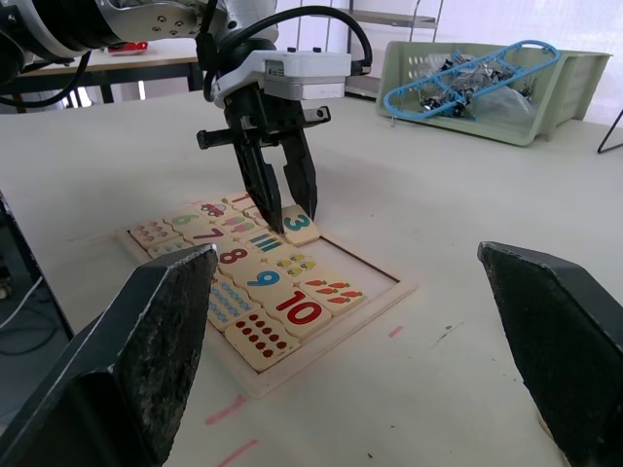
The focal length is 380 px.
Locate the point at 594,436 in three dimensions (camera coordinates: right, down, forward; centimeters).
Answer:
(4.7, 3.4, 6.2)

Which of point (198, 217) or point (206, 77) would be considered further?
point (198, 217)

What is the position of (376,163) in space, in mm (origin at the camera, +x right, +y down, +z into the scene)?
(76, -77, 441)

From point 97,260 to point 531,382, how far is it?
11.03 inches

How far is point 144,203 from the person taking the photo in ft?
1.16

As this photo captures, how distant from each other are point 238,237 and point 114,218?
0.12m

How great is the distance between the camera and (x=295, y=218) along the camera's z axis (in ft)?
1.00

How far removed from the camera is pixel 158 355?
0.07m

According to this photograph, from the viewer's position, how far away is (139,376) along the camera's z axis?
6.1 cm

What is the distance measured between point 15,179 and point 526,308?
0.49 meters

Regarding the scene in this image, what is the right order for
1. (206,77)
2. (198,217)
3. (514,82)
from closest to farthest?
(206,77)
(198,217)
(514,82)

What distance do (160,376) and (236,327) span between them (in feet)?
0.49

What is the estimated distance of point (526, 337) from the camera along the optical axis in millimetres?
81

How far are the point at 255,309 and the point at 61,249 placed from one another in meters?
0.17

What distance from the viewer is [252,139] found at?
11.24 inches

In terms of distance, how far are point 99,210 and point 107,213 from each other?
0.039ft

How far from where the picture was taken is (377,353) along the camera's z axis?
0.664 feet

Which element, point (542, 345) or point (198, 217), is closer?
point (542, 345)

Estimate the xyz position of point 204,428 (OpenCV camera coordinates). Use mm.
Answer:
(-46, 87, 166)

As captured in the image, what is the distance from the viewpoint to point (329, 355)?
0.658 feet

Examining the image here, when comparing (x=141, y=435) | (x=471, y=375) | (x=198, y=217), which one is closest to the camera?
(x=141, y=435)

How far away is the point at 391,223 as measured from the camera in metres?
0.32
